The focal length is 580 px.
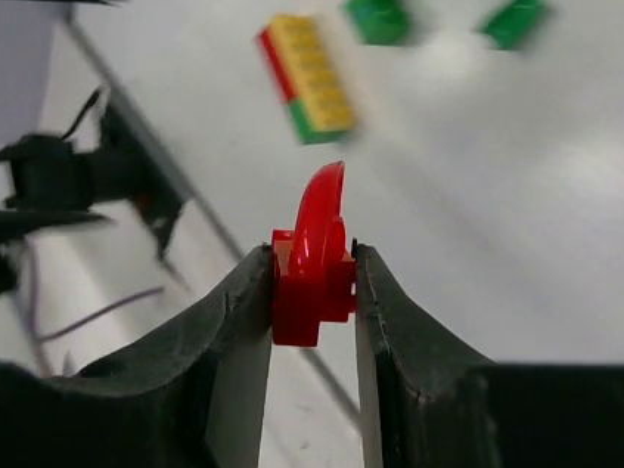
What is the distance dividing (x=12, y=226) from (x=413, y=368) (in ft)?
0.652

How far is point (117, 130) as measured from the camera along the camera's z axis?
67.5cm

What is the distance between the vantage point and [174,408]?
0.062 m

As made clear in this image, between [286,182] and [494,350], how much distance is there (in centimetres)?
21.3

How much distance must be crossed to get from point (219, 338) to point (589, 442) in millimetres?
65

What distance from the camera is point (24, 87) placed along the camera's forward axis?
0.855m

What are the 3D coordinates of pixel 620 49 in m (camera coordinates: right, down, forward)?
(0.152, -0.090, 0.271)

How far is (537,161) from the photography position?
1.032 feet

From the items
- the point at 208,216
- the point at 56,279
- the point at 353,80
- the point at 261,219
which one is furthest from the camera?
the point at 56,279

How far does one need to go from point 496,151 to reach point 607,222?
0.239ft

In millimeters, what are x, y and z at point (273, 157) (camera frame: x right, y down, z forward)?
(-32, -65, 485)

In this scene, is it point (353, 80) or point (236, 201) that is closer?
point (353, 80)

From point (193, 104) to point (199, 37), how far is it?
6.4 cm

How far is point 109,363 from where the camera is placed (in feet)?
0.259

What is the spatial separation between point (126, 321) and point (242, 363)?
2.348 feet

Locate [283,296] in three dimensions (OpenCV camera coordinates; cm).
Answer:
(-0.6, 1.4, 13.8)

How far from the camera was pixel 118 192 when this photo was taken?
652 millimetres

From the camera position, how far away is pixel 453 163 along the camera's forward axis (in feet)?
1.165

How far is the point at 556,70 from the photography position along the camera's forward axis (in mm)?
296

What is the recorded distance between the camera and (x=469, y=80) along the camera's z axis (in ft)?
1.101

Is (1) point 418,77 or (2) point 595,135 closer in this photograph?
(2) point 595,135

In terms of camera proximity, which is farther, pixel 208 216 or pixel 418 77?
pixel 208 216

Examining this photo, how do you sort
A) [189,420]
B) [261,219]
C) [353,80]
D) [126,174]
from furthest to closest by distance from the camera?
[126,174], [261,219], [353,80], [189,420]
